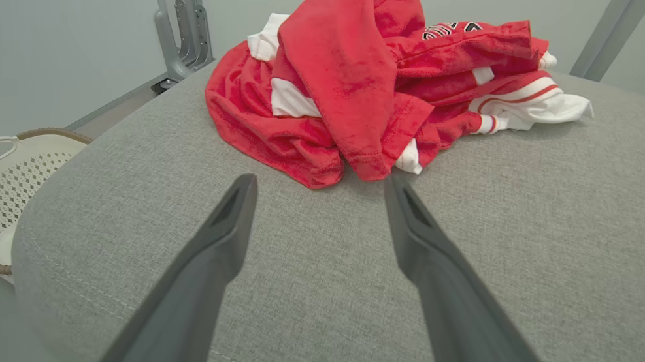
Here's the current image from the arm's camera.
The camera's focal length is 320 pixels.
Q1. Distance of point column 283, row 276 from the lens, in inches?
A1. Close to 7.1 inches.

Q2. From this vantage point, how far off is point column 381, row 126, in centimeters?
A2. About 19.9 centimeters from the camera.

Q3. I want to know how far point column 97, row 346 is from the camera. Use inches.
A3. 7.2 inches or so.

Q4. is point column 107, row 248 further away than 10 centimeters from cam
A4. Yes.

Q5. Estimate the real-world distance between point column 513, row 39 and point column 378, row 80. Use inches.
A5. 4.0 inches or so.

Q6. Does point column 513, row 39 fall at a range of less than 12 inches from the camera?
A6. Yes.

